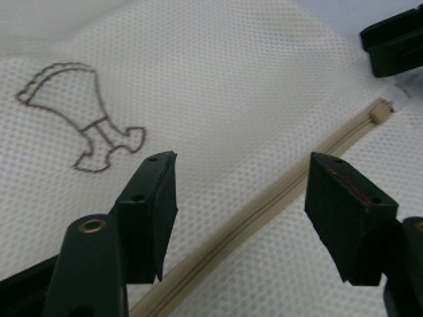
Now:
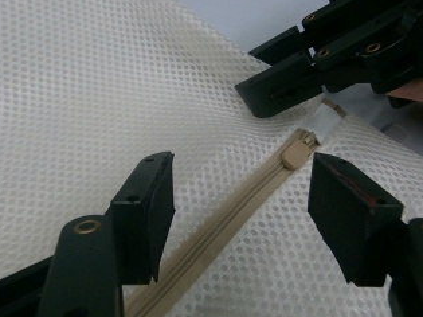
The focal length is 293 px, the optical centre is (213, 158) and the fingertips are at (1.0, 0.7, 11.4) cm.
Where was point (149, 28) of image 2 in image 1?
[257, 17]
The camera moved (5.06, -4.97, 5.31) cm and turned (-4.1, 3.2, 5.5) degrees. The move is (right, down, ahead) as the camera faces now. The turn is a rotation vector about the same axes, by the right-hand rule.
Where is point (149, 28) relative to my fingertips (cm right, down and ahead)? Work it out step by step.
Match in image 1: (257, 17)
Lens distortion: small
Without the rotation = (257, 17) rotated by (4.1, -3.2, -5.5) degrees = (227, -12)
Disparity in x = 227 - 149 = 78 px
Pixels from centre = 227 - 213 = 14 px
Depth = (focal length * move right - pixels from centre * move ahead) / disparity = (293 * 5.06 - 14 * 5.31) / 78 = (1482.58 - 74.34) / 78 = 1408.24 / 78 = 18.1 cm
Right of the camera = (x - centre x) * depth / focal length = (149 - 213) * 18.1 / 293 = -4.0 cm
Down from the camera = (y - centre y) * depth / focal length = (28 - 158) * 18.1 / 293 = -8.0 cm
Offset = (right, down, depth) - fingertips = (-4.0, -8.0, 18.1) - (1.0, 0.7, 11.4) = (-5.0, -8.7, 6.7) cm
If I closed now, would that point be between the fingertips? no
